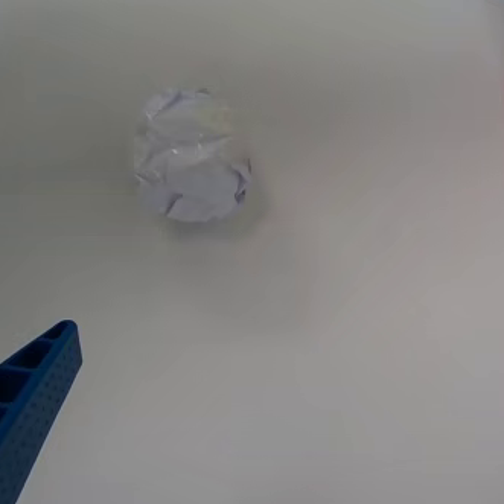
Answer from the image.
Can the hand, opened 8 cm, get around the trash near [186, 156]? yep
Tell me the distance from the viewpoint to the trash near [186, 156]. 32.3 cm
